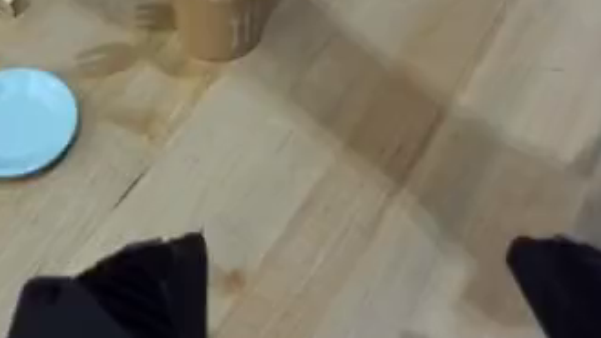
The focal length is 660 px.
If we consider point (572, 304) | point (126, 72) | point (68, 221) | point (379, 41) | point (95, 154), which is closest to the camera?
point (572, 304)

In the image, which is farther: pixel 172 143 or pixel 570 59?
pixel 570 59

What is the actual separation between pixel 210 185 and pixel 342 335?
0.380 feet

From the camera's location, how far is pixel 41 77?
40.9cm

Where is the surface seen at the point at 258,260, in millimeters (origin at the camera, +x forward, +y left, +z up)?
(376, 24, -52)

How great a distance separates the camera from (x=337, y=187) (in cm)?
40.5

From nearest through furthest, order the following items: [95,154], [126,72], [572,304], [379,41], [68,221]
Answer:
[572,304] < [68,221] < [95,154] < [126,72] < [379,41]

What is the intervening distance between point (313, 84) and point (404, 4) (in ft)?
0.31

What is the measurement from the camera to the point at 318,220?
393 millimetres

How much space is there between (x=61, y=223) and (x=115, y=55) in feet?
0.41

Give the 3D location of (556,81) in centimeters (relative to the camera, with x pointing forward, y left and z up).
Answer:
(46.0, -16.3, 5.6)

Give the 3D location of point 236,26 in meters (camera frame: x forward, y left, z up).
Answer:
(0.423, 0.041, 0.090)

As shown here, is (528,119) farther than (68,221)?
Yes

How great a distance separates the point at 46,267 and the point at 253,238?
0.12m

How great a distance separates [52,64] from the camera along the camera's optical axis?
16.91 inches

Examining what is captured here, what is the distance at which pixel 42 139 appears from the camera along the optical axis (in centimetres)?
39.5

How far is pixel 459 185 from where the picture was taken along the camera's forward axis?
16.28 inches

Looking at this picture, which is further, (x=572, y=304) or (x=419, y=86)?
(x=419, y=86)

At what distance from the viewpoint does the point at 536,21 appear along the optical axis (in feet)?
1.59

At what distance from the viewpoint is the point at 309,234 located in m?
0.39

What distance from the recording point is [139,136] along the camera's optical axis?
0.41 m

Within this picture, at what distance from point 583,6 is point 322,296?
0.28 meters

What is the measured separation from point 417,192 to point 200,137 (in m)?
0.14
